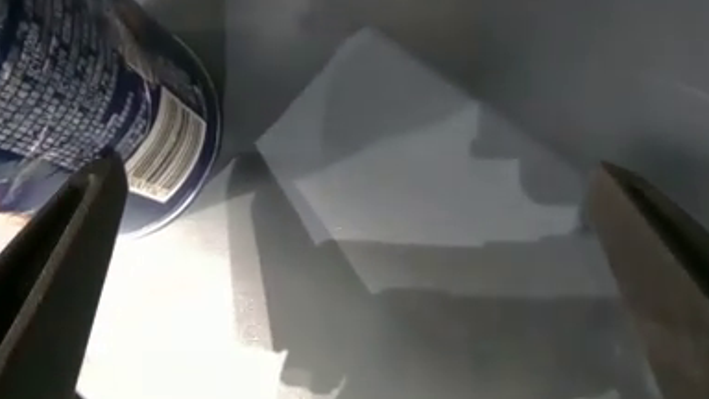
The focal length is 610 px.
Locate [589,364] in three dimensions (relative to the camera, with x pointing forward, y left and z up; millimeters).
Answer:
(171, -65, -46)

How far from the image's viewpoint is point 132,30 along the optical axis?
0.435 ft

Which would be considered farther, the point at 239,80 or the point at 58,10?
the point at 239,80

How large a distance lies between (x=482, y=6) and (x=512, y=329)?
0.326ft

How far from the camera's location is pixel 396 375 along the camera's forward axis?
0.568ft

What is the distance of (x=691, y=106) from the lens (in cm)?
18.2

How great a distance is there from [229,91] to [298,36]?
1.12 inches

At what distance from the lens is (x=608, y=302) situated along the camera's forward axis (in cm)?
17.3

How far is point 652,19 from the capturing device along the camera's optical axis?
0.187m

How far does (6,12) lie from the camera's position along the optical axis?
0.086 metres

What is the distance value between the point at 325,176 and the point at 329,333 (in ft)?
0.154

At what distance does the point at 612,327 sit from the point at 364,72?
0.103 meters

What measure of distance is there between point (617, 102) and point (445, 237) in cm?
6.5

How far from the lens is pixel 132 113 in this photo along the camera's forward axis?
13.2 centimetres

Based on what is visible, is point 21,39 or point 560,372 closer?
point 21,39

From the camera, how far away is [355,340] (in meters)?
0.176

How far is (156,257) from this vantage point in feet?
0.607

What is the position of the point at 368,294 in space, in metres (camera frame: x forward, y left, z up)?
(0.178, -0.004, -0.028)

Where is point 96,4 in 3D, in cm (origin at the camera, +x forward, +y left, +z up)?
(11.6, 5.1, 3.9)

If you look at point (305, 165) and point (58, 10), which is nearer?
point (58, 10)

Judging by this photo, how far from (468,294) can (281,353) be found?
0.057m
